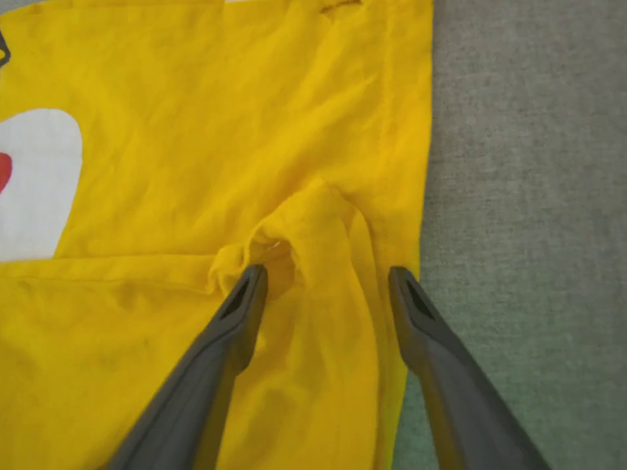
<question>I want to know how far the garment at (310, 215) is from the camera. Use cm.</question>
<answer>10.0 cm from the camera.</answer>
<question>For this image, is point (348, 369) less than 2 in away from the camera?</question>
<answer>no</answer>
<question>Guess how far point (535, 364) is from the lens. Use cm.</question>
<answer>Maybe 9.4 cm.</answer>
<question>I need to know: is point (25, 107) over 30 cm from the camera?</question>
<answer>no</answer>
